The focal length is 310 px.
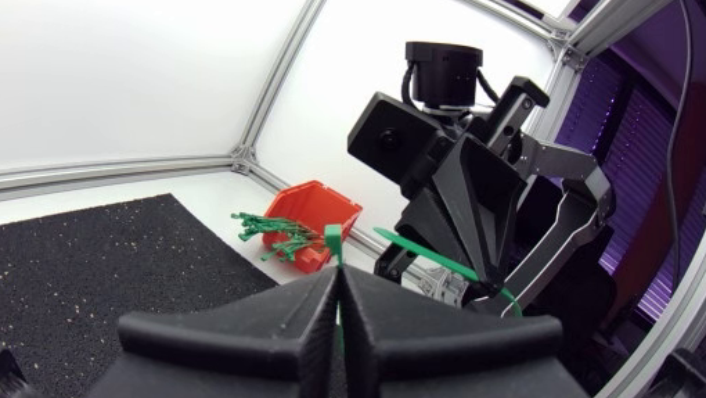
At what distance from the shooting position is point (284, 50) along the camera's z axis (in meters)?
0.841

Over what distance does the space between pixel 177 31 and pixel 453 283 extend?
0.877m

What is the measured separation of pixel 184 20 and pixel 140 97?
7.34 inches

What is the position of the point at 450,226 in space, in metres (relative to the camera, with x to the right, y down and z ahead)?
(0.047, 0.013, 0.144)

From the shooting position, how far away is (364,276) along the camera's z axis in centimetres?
9.2

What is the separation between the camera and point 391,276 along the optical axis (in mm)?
213

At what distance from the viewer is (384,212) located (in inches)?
33.67

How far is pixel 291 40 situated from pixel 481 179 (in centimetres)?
84.8

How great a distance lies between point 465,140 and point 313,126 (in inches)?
30.11

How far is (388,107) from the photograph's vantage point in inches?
7.39

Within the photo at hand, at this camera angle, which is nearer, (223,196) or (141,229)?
(141,229)

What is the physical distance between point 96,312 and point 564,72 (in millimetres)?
1022

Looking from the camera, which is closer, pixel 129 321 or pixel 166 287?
pixel 129 321

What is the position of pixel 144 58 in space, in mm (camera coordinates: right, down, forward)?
(-408, -273, 473)

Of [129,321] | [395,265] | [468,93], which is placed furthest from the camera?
[468,93]

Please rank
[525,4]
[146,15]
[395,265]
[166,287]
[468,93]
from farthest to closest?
[525,4], [146,15], [166,287], [468,93], [395,265]

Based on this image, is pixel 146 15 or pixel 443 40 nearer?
pixel 146 15

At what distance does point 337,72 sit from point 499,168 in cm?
76.6

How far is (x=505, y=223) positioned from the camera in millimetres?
140

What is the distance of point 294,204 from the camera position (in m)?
0.689

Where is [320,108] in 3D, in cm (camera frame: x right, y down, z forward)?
(-9.1, -25.6, 86.4)

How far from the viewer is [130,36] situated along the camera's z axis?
1.352ft

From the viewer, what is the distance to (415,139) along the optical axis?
195 millimetres
